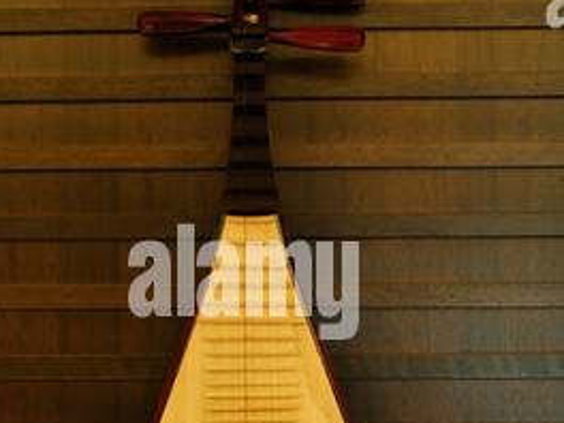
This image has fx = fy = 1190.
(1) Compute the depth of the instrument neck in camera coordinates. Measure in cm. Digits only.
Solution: 146
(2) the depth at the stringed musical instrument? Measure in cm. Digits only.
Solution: 144
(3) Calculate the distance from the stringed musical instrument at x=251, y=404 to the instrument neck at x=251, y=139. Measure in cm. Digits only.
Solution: 32
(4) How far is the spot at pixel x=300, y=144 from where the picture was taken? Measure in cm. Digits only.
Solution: 155
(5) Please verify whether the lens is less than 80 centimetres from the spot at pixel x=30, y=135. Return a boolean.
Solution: False
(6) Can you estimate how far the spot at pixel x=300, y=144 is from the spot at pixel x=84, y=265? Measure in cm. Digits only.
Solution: 32
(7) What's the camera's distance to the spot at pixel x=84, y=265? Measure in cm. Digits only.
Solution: 156
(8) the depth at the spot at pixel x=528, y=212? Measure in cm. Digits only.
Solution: 155
